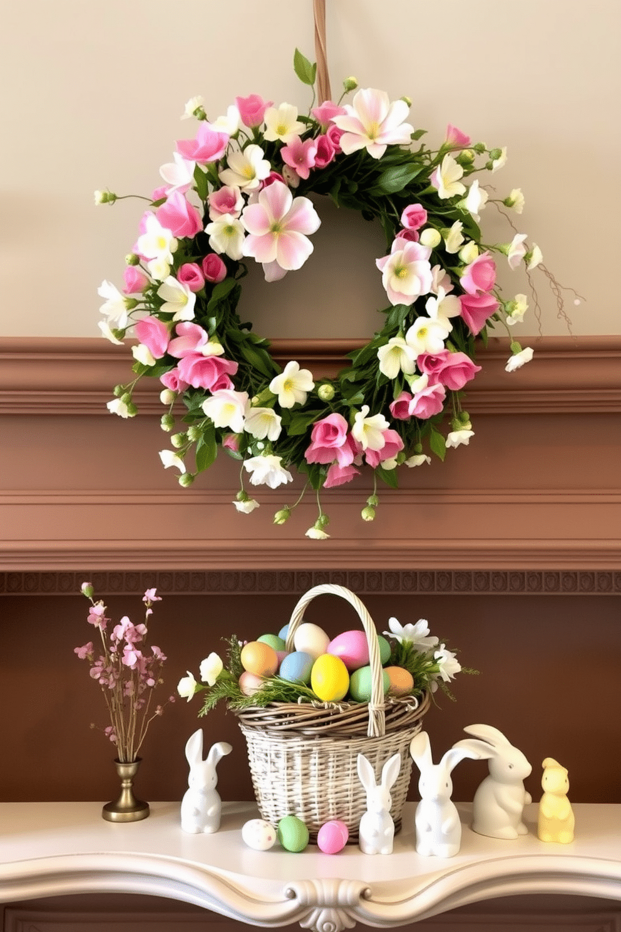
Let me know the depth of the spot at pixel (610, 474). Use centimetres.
Estimated at 189.4 centimetres.
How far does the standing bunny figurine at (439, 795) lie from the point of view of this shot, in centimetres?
I'd say 173.4 centimetres.
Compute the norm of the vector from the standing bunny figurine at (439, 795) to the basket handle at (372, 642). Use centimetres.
I'd say 22.9 centimetres.
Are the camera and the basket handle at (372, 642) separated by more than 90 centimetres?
Yes
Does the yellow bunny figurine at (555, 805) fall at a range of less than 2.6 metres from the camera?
Yes
